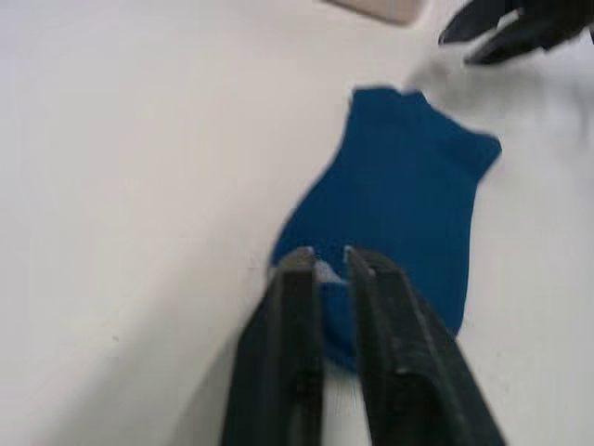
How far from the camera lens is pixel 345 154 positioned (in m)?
0.193

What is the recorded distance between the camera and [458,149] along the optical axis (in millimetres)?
207

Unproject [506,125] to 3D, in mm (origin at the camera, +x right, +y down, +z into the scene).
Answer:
(150, -68, 261)

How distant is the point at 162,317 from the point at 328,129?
14.5 centimetres

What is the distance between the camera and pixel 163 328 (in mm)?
124

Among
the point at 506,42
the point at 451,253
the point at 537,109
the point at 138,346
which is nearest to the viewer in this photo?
the point at 138,346

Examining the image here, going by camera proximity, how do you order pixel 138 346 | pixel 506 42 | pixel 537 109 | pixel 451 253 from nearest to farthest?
pixel 138 346, pixel 451 253, pixel 506 42, pixel 537 109

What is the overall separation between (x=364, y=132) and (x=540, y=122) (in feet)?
0.537

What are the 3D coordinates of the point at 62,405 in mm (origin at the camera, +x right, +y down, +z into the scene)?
(-67, 53, 105)

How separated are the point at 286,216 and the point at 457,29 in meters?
0.171

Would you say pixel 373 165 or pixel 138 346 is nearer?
pixel 138 346

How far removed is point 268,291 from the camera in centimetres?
7.5

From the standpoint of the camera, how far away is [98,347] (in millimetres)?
117

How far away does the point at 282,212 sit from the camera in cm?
16.7

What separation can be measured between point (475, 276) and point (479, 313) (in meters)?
0.019

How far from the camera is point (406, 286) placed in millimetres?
73

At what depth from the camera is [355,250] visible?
0.298 ft

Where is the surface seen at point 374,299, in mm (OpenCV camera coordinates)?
(15, 15, 70)

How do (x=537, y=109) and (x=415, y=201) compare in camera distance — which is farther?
(x=537, y=109)

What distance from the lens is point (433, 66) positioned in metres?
0.307

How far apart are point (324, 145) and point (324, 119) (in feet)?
0.089

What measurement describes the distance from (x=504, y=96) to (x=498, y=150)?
0.105 meters

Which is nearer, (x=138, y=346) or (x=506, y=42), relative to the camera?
(x=138, y=346)
